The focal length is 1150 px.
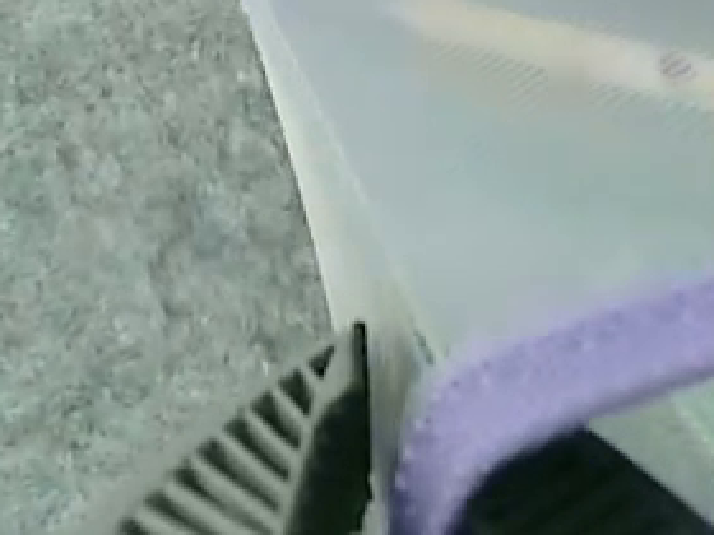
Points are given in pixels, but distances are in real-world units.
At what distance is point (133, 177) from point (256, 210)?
3.2cm

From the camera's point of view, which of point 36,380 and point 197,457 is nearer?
point 197,457

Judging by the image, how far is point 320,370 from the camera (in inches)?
5.00

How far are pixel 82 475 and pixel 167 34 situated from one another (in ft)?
0.366

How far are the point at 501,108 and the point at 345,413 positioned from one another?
0.141m

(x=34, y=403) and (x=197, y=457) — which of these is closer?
(x=197, y=457)

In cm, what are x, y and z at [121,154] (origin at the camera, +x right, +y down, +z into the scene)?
(-5.9, -2.9, 29.7)

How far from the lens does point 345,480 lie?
11.8cm

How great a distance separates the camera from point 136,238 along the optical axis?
0.295 meters

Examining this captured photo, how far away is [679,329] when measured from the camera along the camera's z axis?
0.101 m

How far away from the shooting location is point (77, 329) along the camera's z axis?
0.968ft

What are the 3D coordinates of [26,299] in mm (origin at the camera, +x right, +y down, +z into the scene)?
(-81, 7, 296)

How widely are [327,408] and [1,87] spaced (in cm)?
21.1

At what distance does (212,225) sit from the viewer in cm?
29.4

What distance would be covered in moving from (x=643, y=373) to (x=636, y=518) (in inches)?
0.49

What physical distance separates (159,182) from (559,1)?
4.33 inches

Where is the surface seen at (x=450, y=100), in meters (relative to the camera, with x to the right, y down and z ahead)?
(0.020, -0.036, 0.249)

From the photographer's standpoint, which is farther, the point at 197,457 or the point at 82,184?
the point at 82,184

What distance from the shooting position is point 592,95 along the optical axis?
0.251 meters

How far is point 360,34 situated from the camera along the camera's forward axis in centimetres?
26.2

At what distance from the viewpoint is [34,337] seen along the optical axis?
0.971 feet
